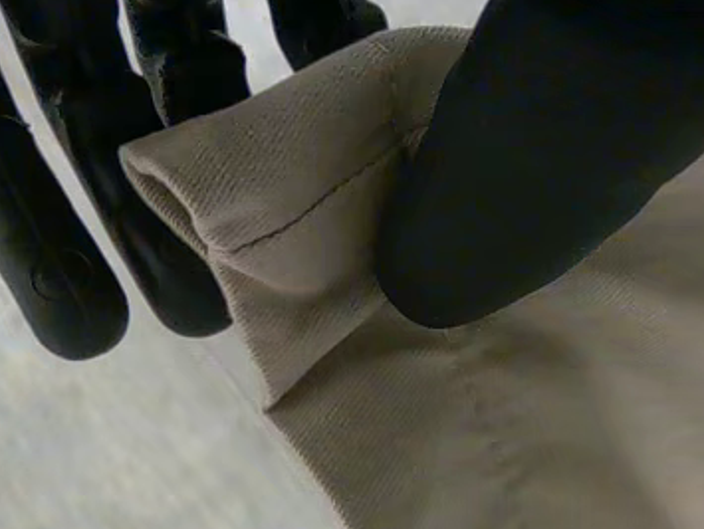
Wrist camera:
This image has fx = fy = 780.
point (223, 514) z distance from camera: 71.6 centimeters
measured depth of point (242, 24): 76.4 centimeters
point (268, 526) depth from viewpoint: 72.9 centimeters
